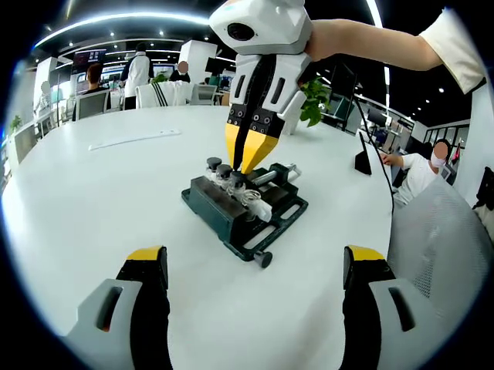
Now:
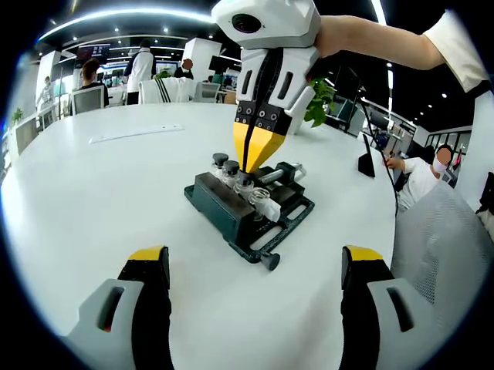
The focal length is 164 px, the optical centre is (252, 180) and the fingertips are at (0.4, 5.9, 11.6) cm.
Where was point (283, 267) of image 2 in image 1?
[277, 265]
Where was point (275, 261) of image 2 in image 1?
[267, 259]
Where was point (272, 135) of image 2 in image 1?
[265, 138]
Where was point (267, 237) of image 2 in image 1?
[260, 237]
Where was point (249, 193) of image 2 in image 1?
[241, 195]
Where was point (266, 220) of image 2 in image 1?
[259, 220]
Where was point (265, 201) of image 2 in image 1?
[257, 202]
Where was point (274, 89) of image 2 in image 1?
[267, 94]
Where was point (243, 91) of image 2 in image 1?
[236, 94]
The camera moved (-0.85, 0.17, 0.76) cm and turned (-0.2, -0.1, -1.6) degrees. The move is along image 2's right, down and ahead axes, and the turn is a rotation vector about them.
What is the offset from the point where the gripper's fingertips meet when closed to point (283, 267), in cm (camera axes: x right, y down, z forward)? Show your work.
In image 1: (277, 265)
Lens distortion: too large to triangulate
Estimated depth: about 14.6 cm
Right of the camera: about 3.1 cm
Down from the camera: about 8.8 cm
From the fingertips = (right, down, depth) - fingertips = (3.1, 8.8, 14.6) - (0.4, 5.9, 11.6) = (2.7, 2.9, 3.0) cm
Between the fingers? no
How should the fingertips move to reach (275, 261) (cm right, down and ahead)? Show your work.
In image 1: (267, 259)
Lens distortion: small
With the camera's turn undone = (267, 259) rotated by (0.2, 0.1, 1.6) degrees = (265, 259)
Disparity in x = 265 - 275 = -10 px
Pixels from centre = 265 - 252 = 13 px
Depth = (focal length * move right - pixels from centre * move ahead) / disparity = (164 * (-0.85) - 13 * 0.76) / (-10) = (-139.4 - 9.88) / (-10) = -149.28 / (-10) = 14.9 cm
Right of the camera: about 2.2 cm
Down from the camera: about 8.2 cm
From the fingertips = (right, down, depth) - fingertips = (2.2, 8.2, 14.9) - (0.4, 5.9, 11.6) = (1.8, 2.3, 3.3) cm
Between the fingers? no
